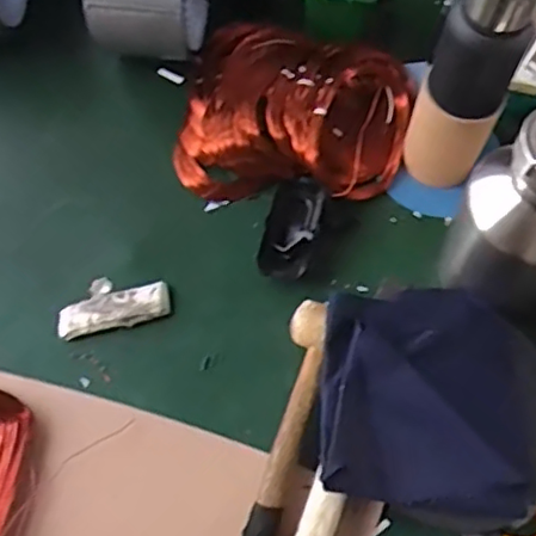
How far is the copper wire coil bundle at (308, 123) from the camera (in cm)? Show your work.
Endpoints: (185, 111), (412, 111)
Real span: about 25.9 cm
Span in the image = 412 - 185 = 227 px
Focal length: about 700 px
Distance from the camera = focal length * real span / span in the image = 700 * 25.9 / 227 = 79.9 cm
